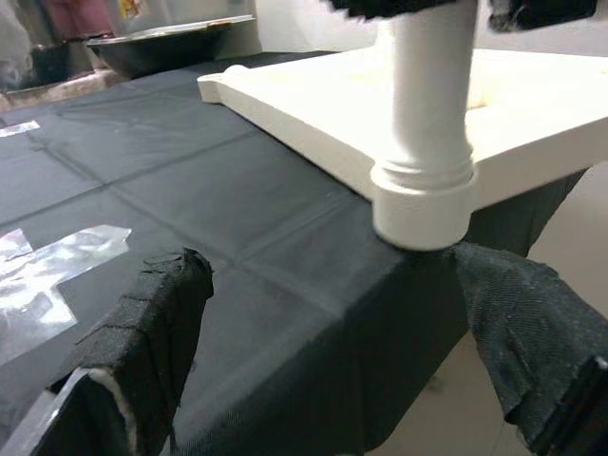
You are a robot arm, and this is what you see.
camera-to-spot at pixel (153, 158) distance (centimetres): 40.8
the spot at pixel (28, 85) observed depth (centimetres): 103.2
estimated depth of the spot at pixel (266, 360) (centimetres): 16.9
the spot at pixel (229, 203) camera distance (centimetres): 30.4
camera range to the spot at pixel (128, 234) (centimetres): 27.5
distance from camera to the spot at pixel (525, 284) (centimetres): 7.4
